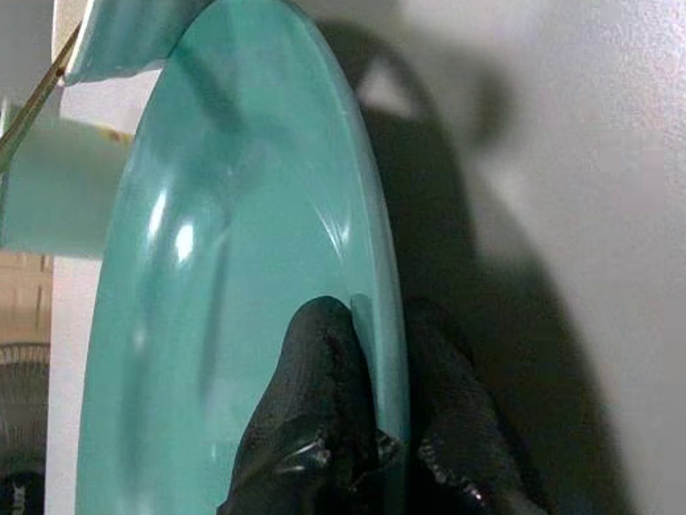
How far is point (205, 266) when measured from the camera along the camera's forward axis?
189mm

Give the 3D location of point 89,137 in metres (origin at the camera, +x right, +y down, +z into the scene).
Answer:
(-0.134, -0.063, 0.279)

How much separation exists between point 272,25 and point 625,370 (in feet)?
0.31

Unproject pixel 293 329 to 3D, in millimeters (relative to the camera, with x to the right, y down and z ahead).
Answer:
(-8, 11, 83)

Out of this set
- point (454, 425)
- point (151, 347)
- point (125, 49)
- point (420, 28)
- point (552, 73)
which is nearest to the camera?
point (454, 425)

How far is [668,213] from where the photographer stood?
0.240 feet

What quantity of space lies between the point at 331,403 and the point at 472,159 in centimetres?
5.6

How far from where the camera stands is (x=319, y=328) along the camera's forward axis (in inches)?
3.03

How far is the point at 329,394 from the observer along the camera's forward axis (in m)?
0.07

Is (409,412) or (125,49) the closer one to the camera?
(409,412)

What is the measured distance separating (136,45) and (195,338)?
0.10 meters

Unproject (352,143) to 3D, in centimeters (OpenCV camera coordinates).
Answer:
(0.1, -1.6, 7.8)

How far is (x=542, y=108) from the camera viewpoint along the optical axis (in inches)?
3.49

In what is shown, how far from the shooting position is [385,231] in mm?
71

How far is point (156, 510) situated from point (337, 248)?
0.465ft

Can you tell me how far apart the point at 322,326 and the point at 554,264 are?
38 mm

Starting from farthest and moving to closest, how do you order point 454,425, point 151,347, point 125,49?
point 151,347, point 125,49, point 454,425

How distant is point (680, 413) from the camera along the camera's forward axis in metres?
0.07

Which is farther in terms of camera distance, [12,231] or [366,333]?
[12,231]

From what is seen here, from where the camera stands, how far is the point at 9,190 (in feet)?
0.79

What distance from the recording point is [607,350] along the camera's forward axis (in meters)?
0.08

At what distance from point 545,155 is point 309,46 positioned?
1.79 inches

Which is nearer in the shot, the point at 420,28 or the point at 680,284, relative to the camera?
the point at 680,284
